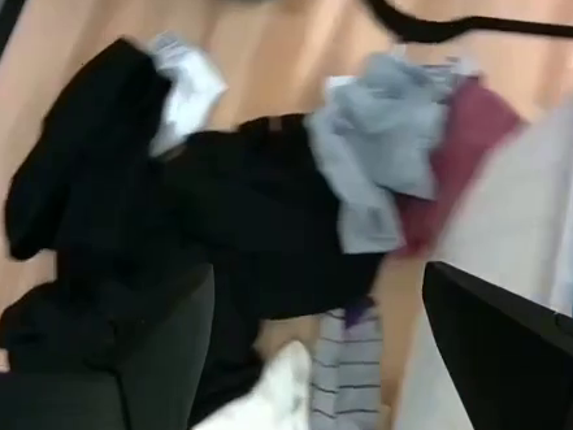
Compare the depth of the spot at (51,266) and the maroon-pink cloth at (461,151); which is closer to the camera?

The maroon-pink cloth at (461,151).

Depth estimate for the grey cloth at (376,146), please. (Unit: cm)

34.7 centimeters.

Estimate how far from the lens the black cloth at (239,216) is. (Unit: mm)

339 millimeters.

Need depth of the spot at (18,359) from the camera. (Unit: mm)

347 millimeters.

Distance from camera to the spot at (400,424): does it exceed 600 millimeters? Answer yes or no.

No.

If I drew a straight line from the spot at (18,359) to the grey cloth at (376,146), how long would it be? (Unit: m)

0.343 meters.

